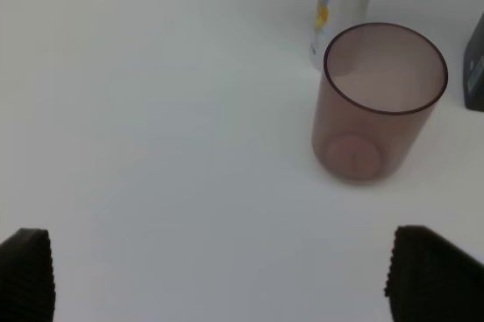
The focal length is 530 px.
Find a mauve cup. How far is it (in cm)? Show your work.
Location: (383, 83)
Endpoints: (326, 167), (409, 30)
Size in pixels = √((409 - 326)² + (167 - 30)²) = 160 px
Actual size ≈ 10.7 cm
Distance = focal length · actual size / size in pixels = 530 · 10.7 / 160 = 35.4 cm
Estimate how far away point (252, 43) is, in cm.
46.5
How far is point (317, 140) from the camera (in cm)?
37.7
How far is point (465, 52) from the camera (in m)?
0.44
